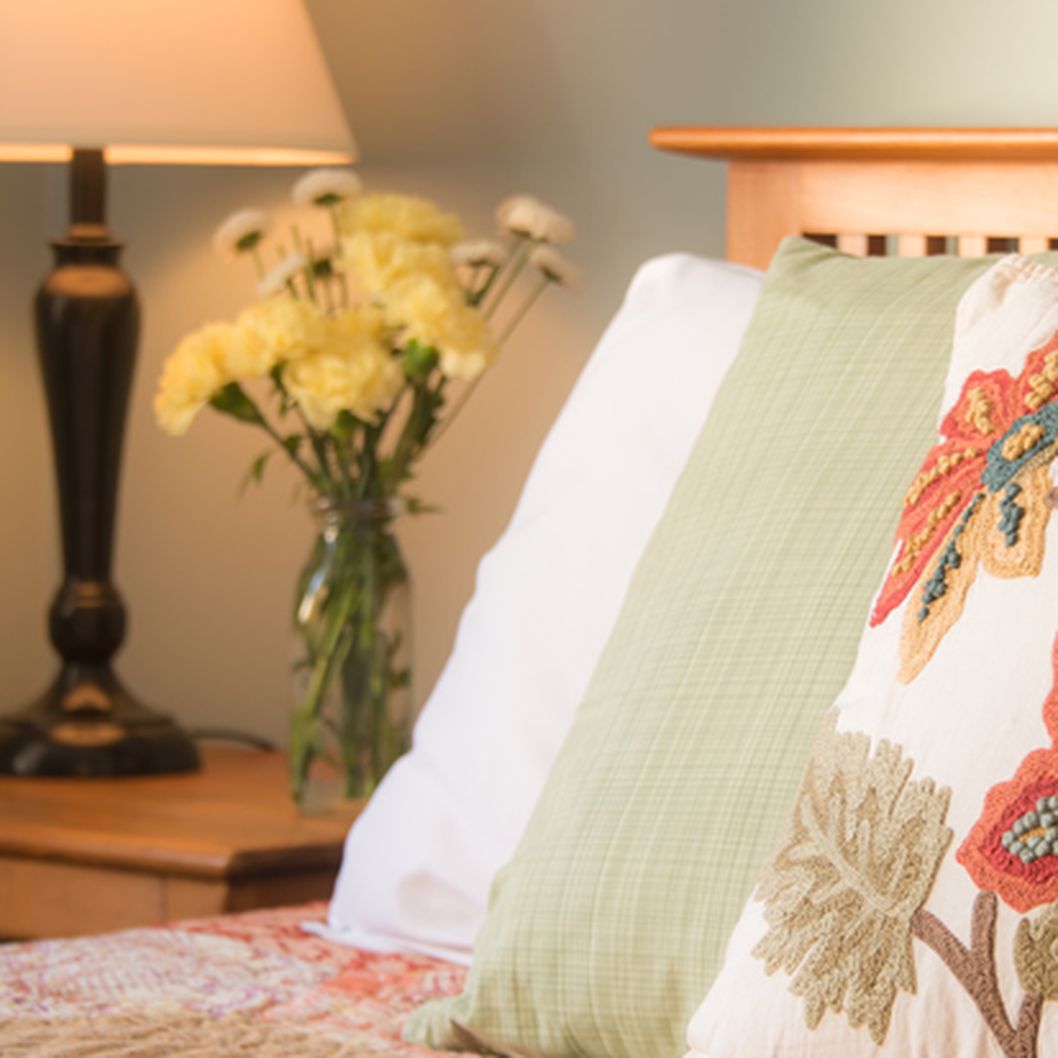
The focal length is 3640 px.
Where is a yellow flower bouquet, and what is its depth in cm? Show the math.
Position in the image: (359, 416)
Endpoints: (298, 805), (380, 195)
Size in the image = √((380 − 298)² + (805 − 195)²) = 615 px
Actual size ≈ 40.7 cm
Distance from the camera = focal length × actual size / size in the image = 3640 × 40.7 / 615 = 240.9 cm
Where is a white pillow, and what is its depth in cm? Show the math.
Position in the image: (539, 618)
Endpoints: (380, 951), (708, 260)
Size in the image = √((708 − 380)² + (951 − 260)²) = 765 px
Actual size ≈ 41.9 cm
Distance from the camera = focal length × actual size / size in the image = 3640 × 41.9 / 765 = 199.4 cm
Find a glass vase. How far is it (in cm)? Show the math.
Position in the image: (349, 654)
Endpoints: (339, 795), (362, 500)
Size in the image = √((362 − 339)² + (795 − 500)²) = 296 px
Actual size ≈ 19.6 cm
Distance from the camera = focal length × actual size / size in the image = 3640 × 19.6 / 296 = 241.0 cm
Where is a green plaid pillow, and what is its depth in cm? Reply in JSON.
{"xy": [769, 641], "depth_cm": 170.9}
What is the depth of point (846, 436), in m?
1.743
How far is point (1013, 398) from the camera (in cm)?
160.0
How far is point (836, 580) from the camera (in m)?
1.703
